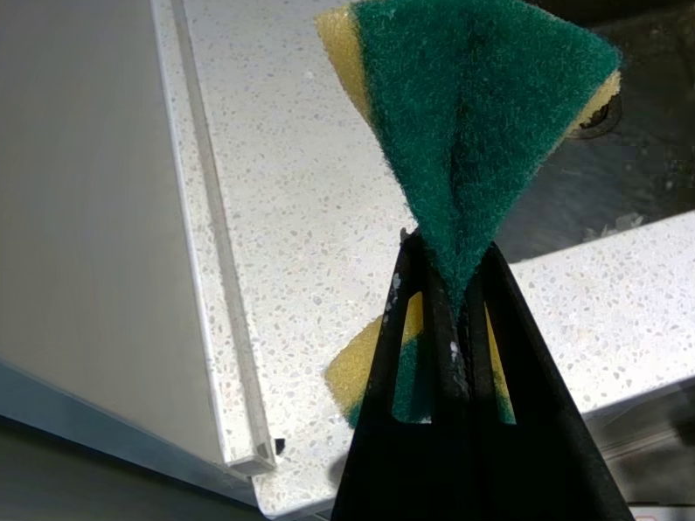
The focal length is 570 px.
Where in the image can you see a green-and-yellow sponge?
(477, 91)

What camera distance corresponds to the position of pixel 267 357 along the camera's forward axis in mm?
343

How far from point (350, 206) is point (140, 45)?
19.2cm

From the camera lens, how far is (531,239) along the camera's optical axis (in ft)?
1.974

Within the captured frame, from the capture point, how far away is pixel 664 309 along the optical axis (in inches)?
12.74

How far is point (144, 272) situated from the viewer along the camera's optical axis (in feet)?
0.910

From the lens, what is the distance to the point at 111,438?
0.211m

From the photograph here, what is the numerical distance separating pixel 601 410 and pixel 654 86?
22.47 inches

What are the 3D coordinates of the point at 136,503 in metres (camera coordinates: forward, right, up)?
(0.248, -0.090, -0.105)

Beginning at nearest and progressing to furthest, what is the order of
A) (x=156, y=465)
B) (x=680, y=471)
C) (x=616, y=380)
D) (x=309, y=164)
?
(x=156, y=465)
(x=616, y=380)
(x=309, y=164)
(x=680, y=471)

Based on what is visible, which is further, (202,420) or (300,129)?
(300,129)

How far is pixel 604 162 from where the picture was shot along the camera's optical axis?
66.2cm

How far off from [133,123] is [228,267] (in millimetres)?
100

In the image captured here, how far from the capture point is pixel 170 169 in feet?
1.249

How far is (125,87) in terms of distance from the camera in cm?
34.9

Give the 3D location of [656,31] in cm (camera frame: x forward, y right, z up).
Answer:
(74.4, 42.6, 31.6)

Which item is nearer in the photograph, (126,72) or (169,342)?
(169,342)

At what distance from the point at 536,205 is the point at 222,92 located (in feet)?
1.186
